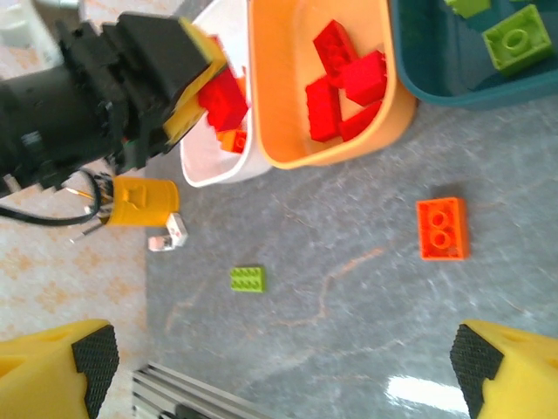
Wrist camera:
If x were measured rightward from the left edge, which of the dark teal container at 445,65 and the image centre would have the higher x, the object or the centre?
the object
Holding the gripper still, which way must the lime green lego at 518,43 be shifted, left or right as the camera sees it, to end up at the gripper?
left
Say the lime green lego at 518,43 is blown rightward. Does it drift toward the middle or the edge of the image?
the edge
